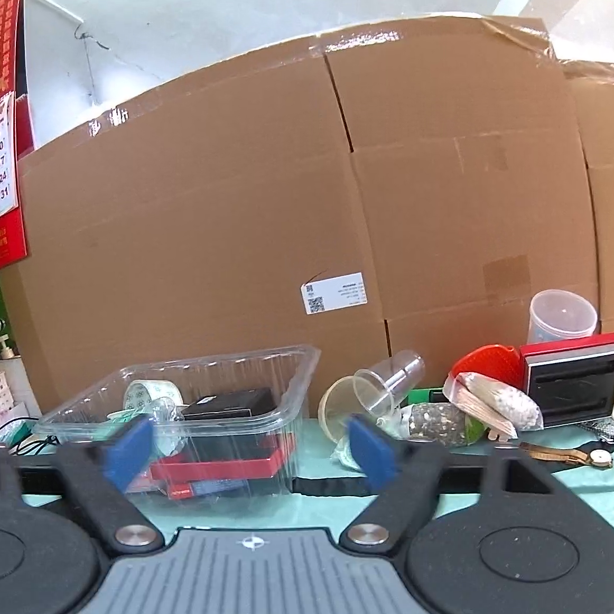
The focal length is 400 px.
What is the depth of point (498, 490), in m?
0.063
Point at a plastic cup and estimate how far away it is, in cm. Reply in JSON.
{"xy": [381, 387], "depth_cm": 42.4}
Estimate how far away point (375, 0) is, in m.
1.293
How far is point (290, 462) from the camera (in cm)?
40.0
